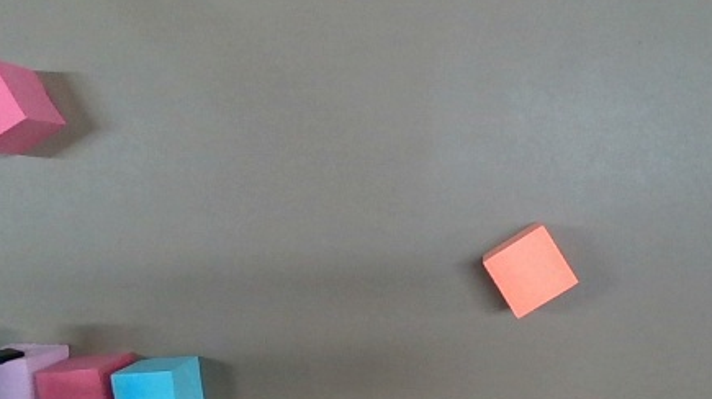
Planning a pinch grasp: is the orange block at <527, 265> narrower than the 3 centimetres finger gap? no
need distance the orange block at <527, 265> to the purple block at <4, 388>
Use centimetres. 48.4 centimetres
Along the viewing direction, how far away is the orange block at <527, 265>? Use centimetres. 55.0 centimetres
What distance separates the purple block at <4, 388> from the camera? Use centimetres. 56.8 centimetres
